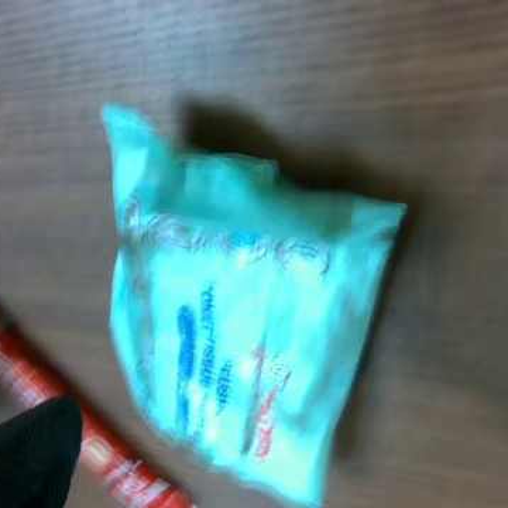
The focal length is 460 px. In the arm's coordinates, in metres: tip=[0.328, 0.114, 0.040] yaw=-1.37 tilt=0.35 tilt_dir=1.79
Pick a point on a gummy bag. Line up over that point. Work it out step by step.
Gummy bag: at (251, 261)
Where the gripper would land: (332, 357)
Offset right in the picture ≈ -0.020 m
Offset up in the picture ≈ 0.024 m
Picture right, in the arm's axes = (cos(yaw), sin(yaw)) = (cos(-1.37), sin(-1.37)) = (0.199, -0.980)
Picture up, in the arm's axes = (-sin(yaw), cos(yaw)) = (0.980, 0.199)
Move = offset right · picture right + offset up · picture up = -0.020 · (0.199, -0.980) + 0.024 · (0.980, 0.199) = (0.020, 0.024) m
Target = tip + move = (0.328, 0.114) + (0.020, 0.024) = (0.348, 0.138) m
Length of the move = √(0.020² + 0.024²) = 0.031 m
Lined up before the move (within 0.02 m)? 0.031 ≥ 0.02, so no
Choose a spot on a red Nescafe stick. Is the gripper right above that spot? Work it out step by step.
Red Nescafe stick: at (3, 357)
Where the gripper would land: (332, 357)
Offset right in the picture ≈ -0.163 m
Offset up in the picture ≈ -0.061 m
Picture right, in the arm's axes = (cos(yaw), sin(yaw)) = (cos(-1.37), sin(-1.37)) = (0.199, -0.980)
Picture up, in the arm's axes = (-sin(yaw), cos(yaw)) = (0.980, 0.199)
Move = offset right · picture right + offset up · picture up = -0.163 · (0.199, -0.980) + (-0.061) · (0.980, 0.199) = (-0.092, 0.148) m
Target = tip + move = (0.328, 0.114) + (-0.092, 0.148) = (0.236, 0.262) m
Length of the move = √((-0.092)² + 0.148²) = 0.174 m
Lined up (within 0.02 m)? 0.174 ≥ 0.02, so no
